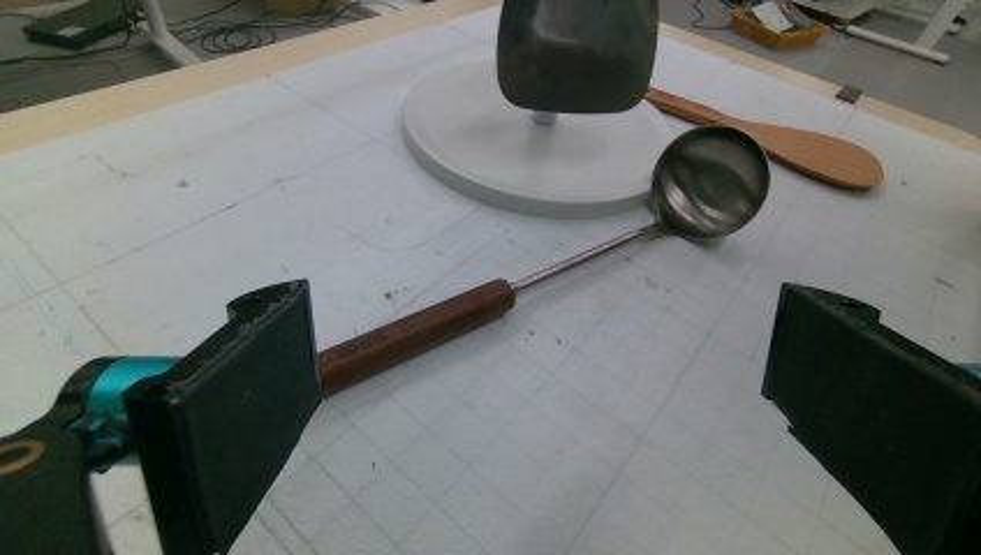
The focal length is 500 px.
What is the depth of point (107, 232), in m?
0.27
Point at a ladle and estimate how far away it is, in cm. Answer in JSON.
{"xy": [709, 183], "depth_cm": 30.4}
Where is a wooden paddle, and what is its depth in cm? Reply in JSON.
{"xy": [829, 158], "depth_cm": 39.6}
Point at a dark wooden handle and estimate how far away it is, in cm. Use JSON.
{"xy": [382, 348], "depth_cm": 21.9}
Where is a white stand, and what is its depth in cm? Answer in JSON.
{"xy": [568, 167], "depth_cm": 33.9}
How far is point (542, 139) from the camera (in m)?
0.36
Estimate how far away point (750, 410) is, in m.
0.23
